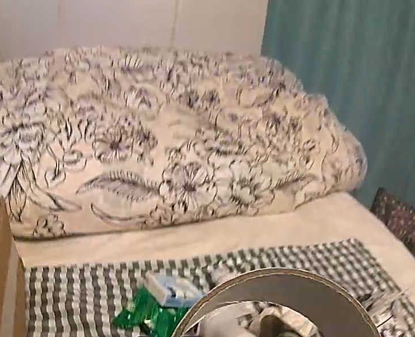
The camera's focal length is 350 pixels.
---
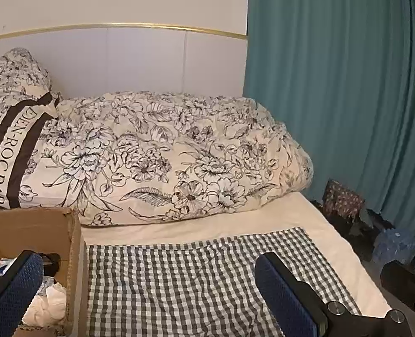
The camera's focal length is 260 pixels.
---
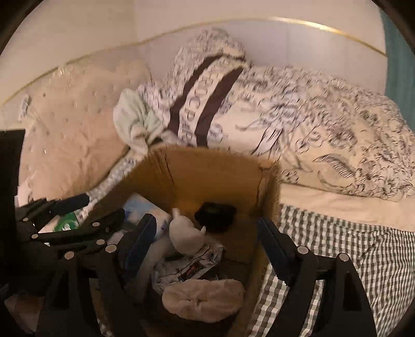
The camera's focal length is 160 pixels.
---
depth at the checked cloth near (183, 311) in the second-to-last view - 0.44m
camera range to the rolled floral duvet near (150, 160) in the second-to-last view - 0.68m
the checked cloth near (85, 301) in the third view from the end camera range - 0.41m
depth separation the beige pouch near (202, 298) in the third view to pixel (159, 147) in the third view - 0.16m
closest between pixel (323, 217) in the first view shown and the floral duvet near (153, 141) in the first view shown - the floral duvet near (153, 141) in the first view shown
